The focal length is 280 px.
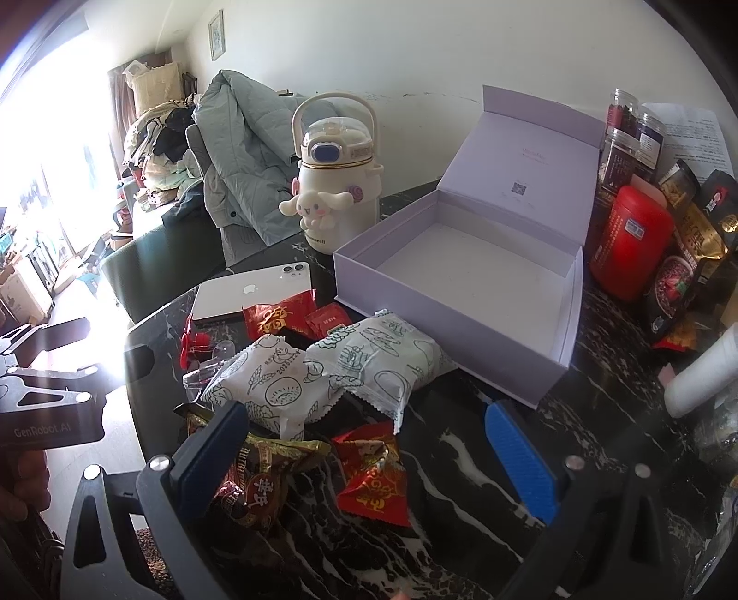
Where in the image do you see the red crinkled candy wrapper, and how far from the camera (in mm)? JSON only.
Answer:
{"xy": [374, 480], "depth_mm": 151}

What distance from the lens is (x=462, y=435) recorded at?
0.650 ft

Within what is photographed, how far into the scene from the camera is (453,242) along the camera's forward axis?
37.4 centimetres

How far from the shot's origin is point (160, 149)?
137.9 cm

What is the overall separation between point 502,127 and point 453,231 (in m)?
0.229

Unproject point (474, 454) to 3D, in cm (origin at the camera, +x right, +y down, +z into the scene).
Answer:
(8.2, 10.2, 18.6)

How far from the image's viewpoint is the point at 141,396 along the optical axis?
216 millimetres

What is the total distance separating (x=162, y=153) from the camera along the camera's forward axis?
140.4cm

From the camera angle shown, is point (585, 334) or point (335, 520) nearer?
point (335, 520)

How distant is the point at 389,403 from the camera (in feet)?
0.573

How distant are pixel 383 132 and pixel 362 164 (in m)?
0.630

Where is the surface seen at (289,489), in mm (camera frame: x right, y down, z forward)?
(-55, 121, 172)

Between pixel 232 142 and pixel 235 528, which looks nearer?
pixel 235 528

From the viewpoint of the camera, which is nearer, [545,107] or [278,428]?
[278,428]

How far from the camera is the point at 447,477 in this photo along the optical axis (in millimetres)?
175

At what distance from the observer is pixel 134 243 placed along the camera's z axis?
0.727 m

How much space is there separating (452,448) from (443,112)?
74.2cm

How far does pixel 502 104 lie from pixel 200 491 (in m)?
0.599
